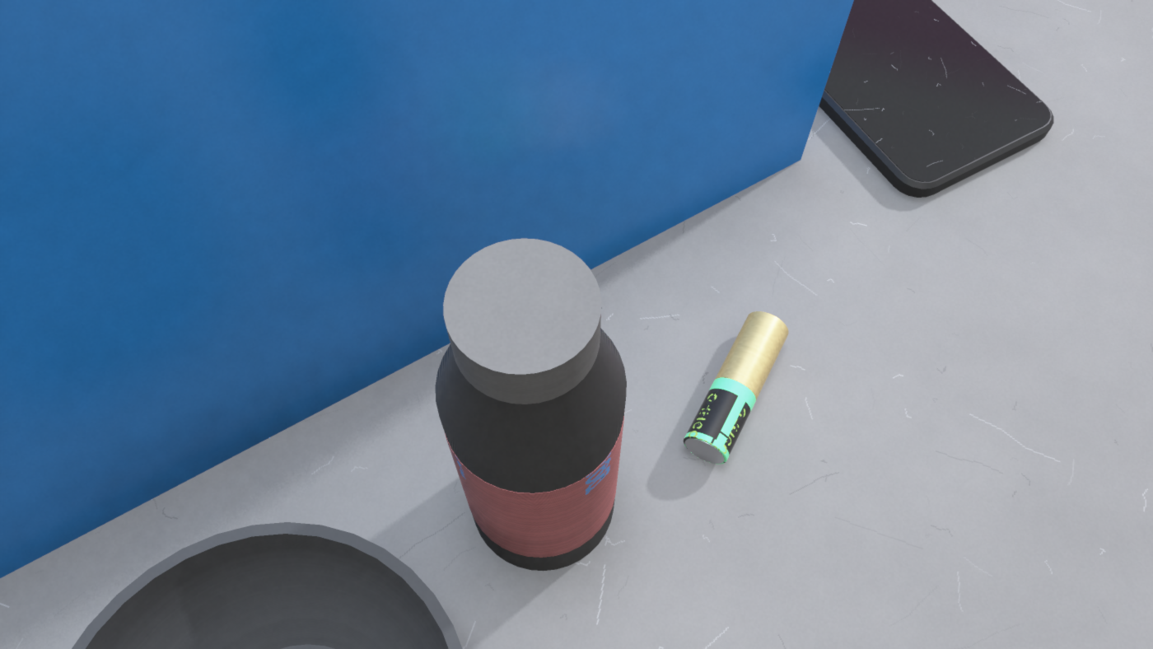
If I drew a straight line from the battery at <736, 388> to the bottle at <532, 402>, how long would it be? (Unit: cm) Just the number. Answer: 11.4
What is the range offset of the battery at <736, 388> behind the spot at pixel <615, 400>? (Unit: cm) Just the number. Answer: 7.9
How much distance separates the camera from the bottle at <532, 402>? (Unit: cm) Just the number. Answer: 17.2
From the camera, how far is the spot at pixel <767, 352>? (Unit: cm) Just the number. Answer: 27.8
Need the closer of the spot at pixel <489, 265> and the spot at pixel <921, 423> to the camera. Answer: spot at pixel <489, 265>
Please estimate how far the spot at pixel <767, 352> lies from the spot at pixel <489, 265>. (Unit: cm) Just the number. Answer: 13.2
